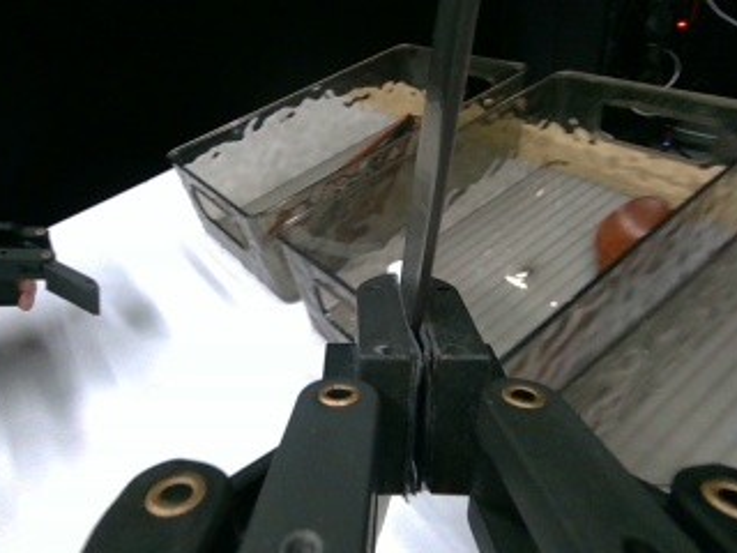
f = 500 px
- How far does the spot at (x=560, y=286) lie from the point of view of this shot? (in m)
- about 0.317 metres
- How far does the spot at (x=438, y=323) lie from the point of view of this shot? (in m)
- about 0.086 metres
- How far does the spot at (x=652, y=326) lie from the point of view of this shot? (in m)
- about 0.208 metres
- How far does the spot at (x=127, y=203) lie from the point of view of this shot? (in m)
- about 0.521 metres
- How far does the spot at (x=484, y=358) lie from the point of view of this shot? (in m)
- about 0.076 metres
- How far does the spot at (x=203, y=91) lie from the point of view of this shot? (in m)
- about 0.839 metres
